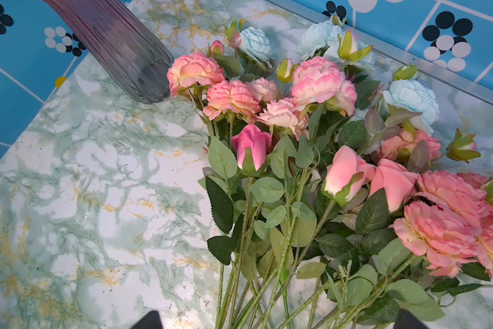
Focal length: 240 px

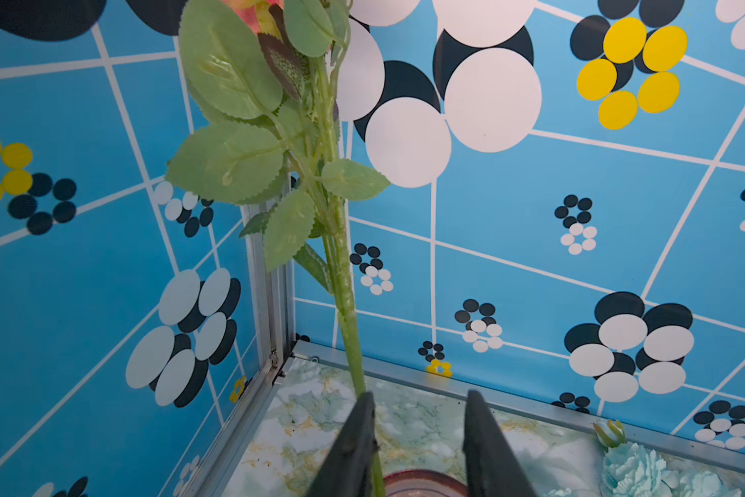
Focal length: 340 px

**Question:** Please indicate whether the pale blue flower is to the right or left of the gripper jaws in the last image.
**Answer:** right

